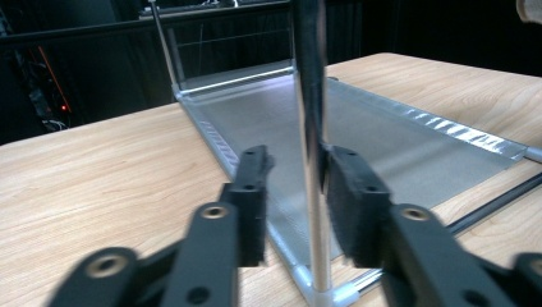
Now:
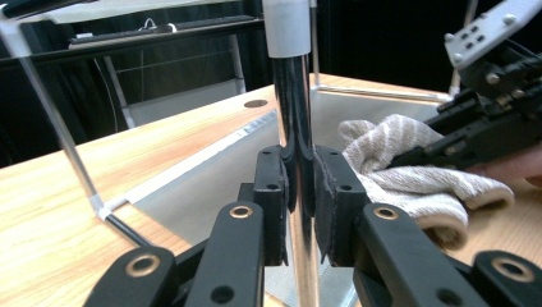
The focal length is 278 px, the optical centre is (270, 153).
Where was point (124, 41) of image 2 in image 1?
[188, 14]
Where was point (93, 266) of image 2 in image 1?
[178, 222]
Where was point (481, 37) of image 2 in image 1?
out of view
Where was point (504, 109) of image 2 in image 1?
out of view
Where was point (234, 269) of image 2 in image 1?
on the gripper
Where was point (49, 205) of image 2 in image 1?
[130, 160]
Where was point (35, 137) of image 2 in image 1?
[103, 103]
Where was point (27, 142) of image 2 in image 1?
[97, 107]
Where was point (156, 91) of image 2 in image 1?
[212, 67]
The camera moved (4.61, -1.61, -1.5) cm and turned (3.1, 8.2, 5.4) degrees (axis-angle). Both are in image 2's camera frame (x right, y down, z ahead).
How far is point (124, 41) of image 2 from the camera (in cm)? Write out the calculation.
Same point in image 1: (188, 14)
Lens distortion: small
Without the rotation = (188, 14) rotated by (-3.1, -8.2, -5.4) degrees = (133, 35)
Shift in x = 133 - 124 = 9 px, too small to triangulate
Estimated depth ≈ 112.7 cm
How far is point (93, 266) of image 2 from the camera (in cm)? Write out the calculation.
Same point in image 1: (178, 222)
Lens distortion: small
Without the rotation = (178, 222) rotated by (-3.1, -8.2, -5.4) degrees = (138, 254)
Shift in x = 138 - 93 = 45 px
Pixels from centre = 138 - 270 = -132 px
Depth = (focal length × move right - pixels from centre × move ahead) / shift = (278 × 4.61 - (-132) × (-1.5)) / 45 = (1281.58 - 198) / 45 = 1083.58 / 45 = 24.1 cm
